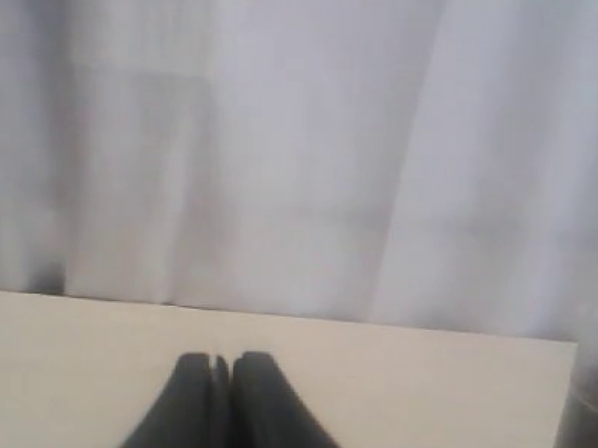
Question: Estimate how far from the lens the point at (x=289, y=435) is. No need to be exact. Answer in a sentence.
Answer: The z-distance from the camera to the point at (x=289, y=435) is 89 mm.

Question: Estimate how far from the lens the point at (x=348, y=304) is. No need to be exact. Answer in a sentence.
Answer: The z-distance from the camera to the point at (x=348, y=304) is 712 mm.

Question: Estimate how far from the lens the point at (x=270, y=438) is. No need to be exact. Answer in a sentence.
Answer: The z-distance from the camera to the point at (x=270, y=438) is 87 mm.

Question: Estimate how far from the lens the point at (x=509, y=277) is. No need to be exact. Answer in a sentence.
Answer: The z-distance from the camera to the point at (x=509, y=277) is 728 mm.

